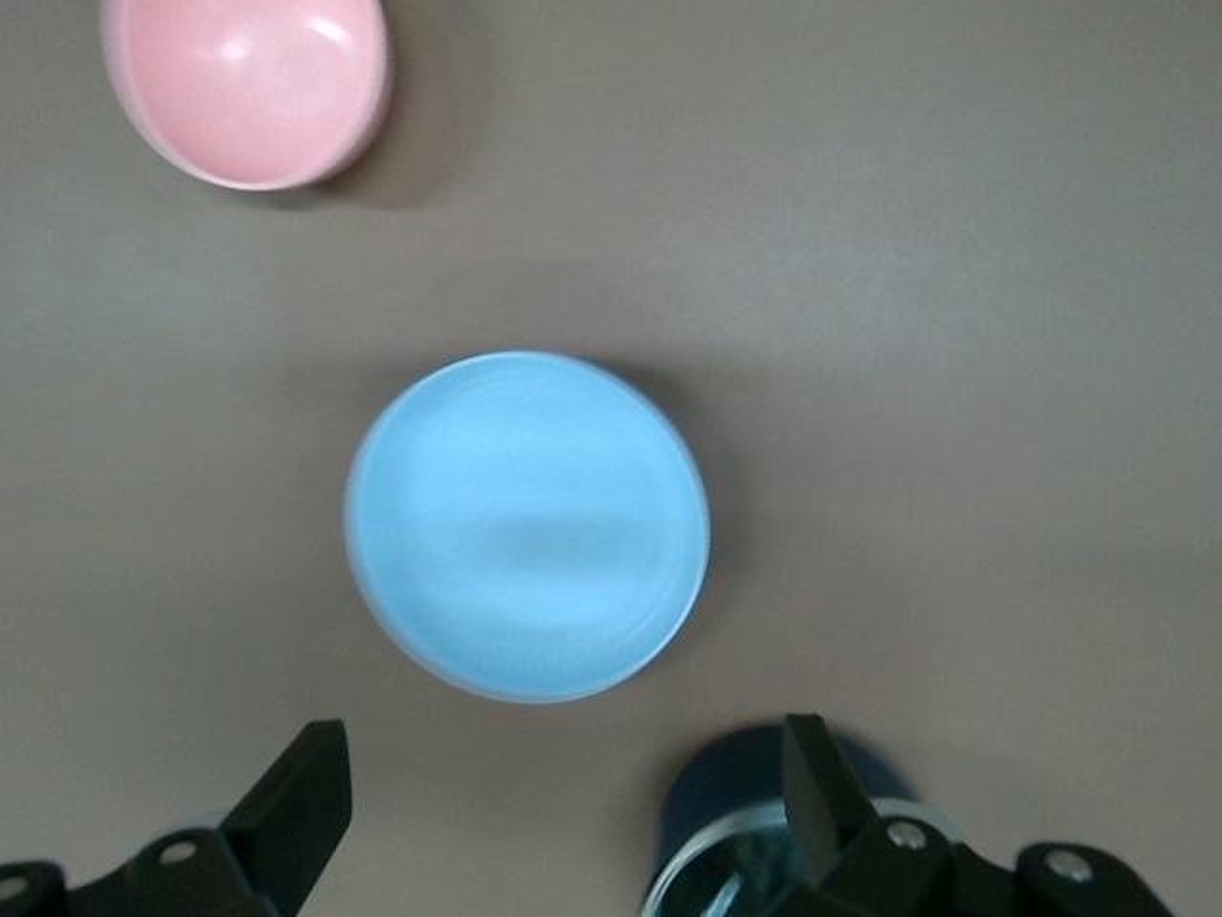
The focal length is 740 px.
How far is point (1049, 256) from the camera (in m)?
0.38
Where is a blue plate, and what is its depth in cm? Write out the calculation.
Pixel: (527, 511)
Edge pixels: (448, 367), (608, 686)
Size in the image = sqrt((608 - 448)^2 + (686 - 367)^2) = 357 px
True size: about 19.9 cm
Depth = focal length * true size / size in the image = 740 * 19.9 / 357 = 41.2 cm
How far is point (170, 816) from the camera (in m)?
0.49
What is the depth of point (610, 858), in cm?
46.3
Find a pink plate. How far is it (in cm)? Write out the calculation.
Pixel: (256, 94)
Edge pixels: (119, 95), (386, 95)
Size in the image = 386 - 119 = 267 px
True size: about 13.4 cm
Depth = focal length * true size / size in the image = 740 * 13.4 / 267 = 37.1 cm
